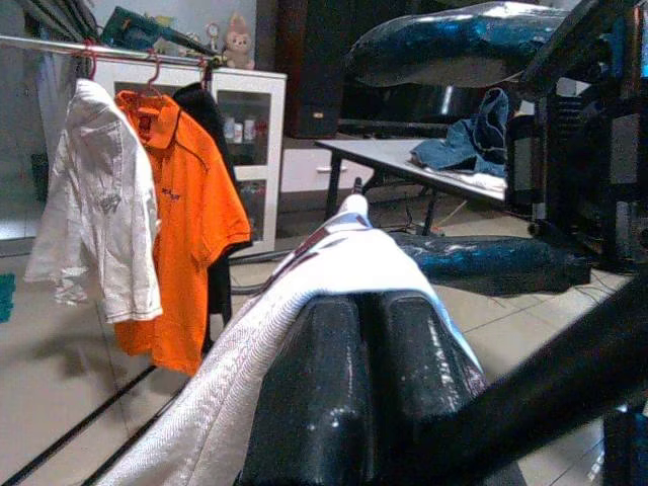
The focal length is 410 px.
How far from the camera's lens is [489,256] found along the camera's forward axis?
0.12m

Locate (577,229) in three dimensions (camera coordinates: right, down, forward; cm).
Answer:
(8.5, -0.4, 13.9)

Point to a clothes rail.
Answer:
(60, 44)

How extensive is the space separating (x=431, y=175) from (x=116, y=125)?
677 millimetres

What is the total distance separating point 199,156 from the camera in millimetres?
851

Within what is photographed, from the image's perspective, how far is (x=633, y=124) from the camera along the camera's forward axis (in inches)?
4.39

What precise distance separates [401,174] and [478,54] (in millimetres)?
918

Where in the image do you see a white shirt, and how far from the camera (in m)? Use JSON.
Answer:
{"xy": [96, 203], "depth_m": 0.782}

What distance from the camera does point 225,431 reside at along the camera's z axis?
7.9 cm

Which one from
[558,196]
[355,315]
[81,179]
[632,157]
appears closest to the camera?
[355,315]

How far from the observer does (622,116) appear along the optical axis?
0.11 m

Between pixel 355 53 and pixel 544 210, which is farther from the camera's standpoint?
pixel 544 210

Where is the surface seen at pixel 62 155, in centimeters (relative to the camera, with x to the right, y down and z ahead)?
(-49.9, -16.3, 75.6)

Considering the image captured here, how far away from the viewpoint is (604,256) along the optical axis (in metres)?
0.13

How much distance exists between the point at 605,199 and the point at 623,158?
1.4 centimetres

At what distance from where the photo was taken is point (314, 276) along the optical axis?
0.08m

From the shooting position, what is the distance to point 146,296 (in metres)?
0.81

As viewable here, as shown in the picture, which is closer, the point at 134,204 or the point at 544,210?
the point at 544,210

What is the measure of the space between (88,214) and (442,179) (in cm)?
75.1
